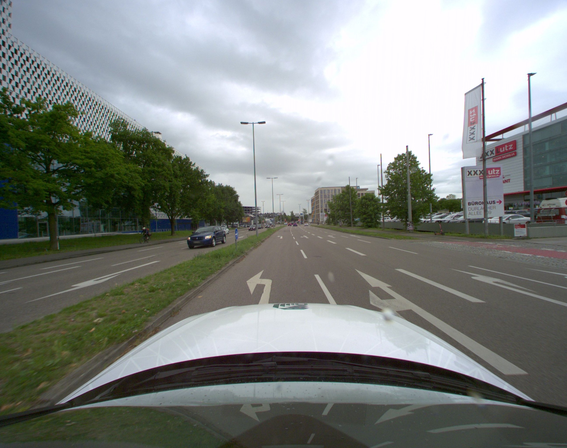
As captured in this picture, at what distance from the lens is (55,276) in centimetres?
734

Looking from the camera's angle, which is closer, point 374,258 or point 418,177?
point 374,258

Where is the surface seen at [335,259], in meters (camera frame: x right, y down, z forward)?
(1.97, 1.50, 8.80)

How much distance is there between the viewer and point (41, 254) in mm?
15451

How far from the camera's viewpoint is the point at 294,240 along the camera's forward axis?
19.3 metres

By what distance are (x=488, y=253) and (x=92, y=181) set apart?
27015 mm

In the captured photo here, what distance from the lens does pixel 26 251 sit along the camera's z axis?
17623mm

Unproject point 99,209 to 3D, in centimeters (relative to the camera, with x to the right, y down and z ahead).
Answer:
(-2432, -176, 2749)

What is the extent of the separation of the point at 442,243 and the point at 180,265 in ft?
51.8

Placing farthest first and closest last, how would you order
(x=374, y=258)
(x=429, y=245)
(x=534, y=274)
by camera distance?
(x=429, y=245), (x=374, y=258), (x=534, y=274)

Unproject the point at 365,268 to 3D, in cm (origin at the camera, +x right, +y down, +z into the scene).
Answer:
(261, 150, 712)

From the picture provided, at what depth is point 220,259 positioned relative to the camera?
8.19 m

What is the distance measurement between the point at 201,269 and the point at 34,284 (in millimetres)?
4866

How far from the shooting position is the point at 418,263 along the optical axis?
7845 mm

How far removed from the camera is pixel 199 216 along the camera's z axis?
2233 inches

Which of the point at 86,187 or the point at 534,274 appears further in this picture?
the point at 86,187

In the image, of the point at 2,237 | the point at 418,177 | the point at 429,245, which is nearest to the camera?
the point at 429,245

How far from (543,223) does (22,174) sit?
39819 mm

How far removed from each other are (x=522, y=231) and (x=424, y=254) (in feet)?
31.3

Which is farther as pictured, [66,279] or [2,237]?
[2,237]

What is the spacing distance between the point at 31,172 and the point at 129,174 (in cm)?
624

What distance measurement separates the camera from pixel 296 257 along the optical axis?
31.2ft

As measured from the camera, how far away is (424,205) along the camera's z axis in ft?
81.3
